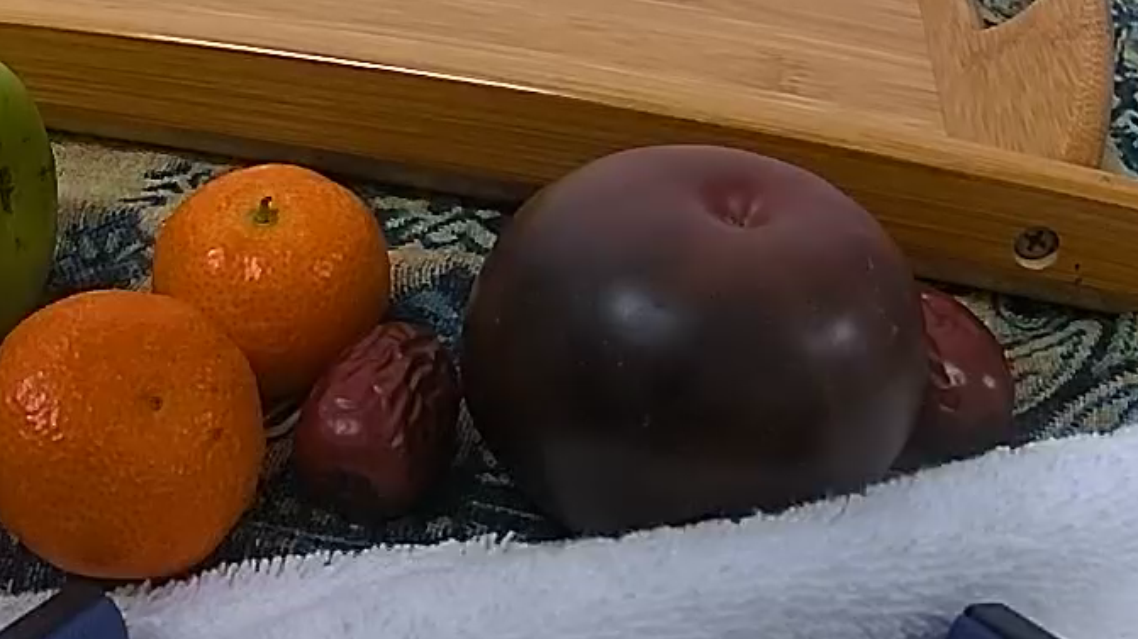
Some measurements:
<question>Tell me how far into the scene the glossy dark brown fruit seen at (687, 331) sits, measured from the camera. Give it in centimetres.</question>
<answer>Roughly 15.6 cm.</answer>
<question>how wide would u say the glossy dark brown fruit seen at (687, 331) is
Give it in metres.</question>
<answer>Roughly 0.063 m.</answer>
